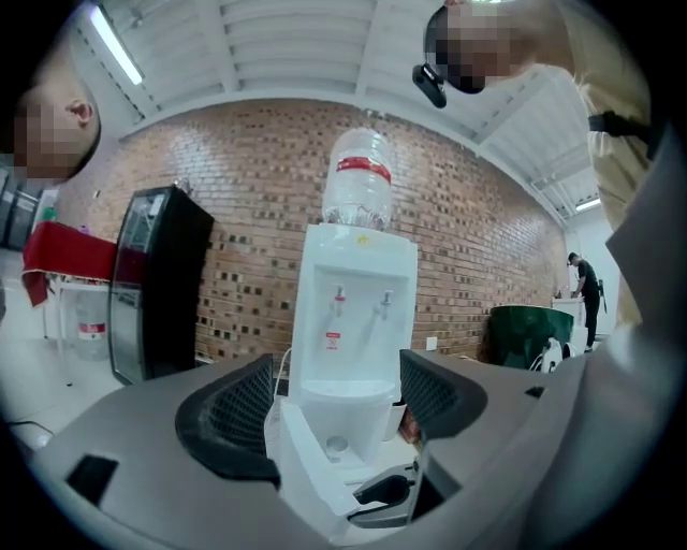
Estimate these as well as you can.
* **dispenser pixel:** (354, 301)
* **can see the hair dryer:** no
